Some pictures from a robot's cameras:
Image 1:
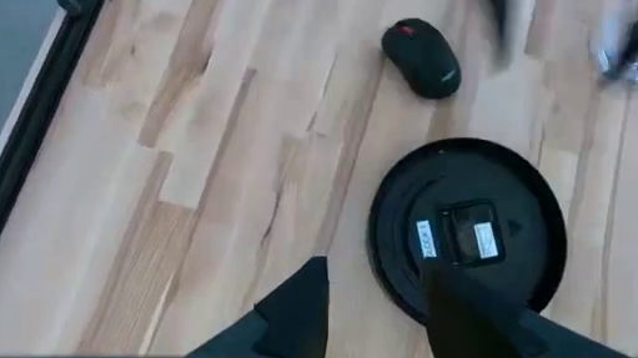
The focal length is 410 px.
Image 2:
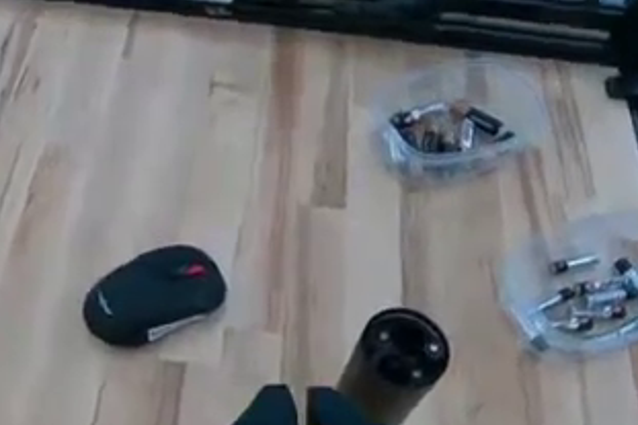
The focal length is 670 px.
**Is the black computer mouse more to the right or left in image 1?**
right

